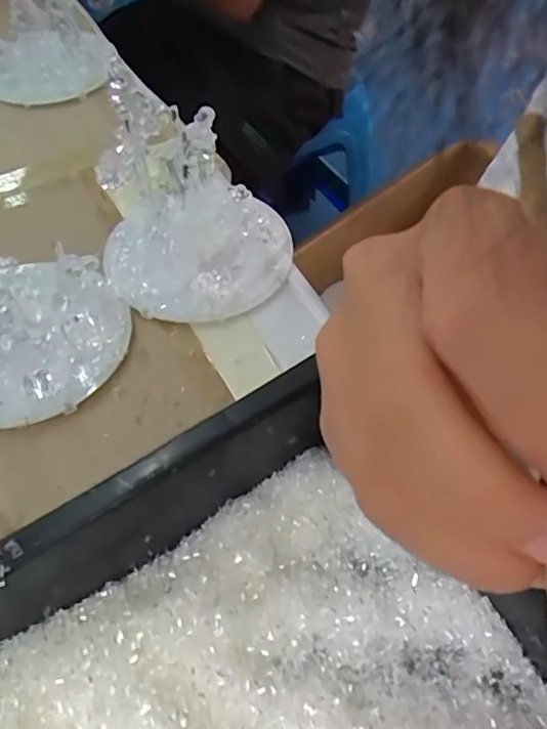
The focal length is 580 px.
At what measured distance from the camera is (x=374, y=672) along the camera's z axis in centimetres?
25.3

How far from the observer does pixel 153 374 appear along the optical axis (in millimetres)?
359

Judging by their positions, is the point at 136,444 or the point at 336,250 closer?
the point at 136,444

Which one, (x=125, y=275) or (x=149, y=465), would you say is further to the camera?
(x=125, y=275)

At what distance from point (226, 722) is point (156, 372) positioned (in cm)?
19.6

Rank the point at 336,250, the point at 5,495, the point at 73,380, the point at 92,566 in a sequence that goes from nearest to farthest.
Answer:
the point at 92,566 < the point at 5,495 < the point at 73,380 < the point at 336,250

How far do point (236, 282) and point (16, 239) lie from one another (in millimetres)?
241

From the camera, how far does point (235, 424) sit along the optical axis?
0.232 m

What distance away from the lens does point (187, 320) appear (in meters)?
0.373

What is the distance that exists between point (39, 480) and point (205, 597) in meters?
0.128

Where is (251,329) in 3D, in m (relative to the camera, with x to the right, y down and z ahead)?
(-0.014, -0.023, 0.373)

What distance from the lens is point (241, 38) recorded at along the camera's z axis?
2.650 ft

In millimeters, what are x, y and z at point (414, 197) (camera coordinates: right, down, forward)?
(215, -255, 878)

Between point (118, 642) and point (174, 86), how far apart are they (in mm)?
739

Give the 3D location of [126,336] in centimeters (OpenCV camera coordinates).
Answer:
(-9.3, -1.8, 36.5)

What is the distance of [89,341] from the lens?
356 mm

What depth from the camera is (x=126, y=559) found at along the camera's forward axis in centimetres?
25.4

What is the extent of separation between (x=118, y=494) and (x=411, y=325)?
0.462 ft

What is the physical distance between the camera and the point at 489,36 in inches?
43.84

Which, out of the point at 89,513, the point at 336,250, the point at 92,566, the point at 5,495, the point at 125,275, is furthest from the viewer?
the point at 336,250

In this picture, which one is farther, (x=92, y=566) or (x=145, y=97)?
(x=145, y=97)

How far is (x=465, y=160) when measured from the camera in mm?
907

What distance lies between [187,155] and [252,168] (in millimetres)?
571
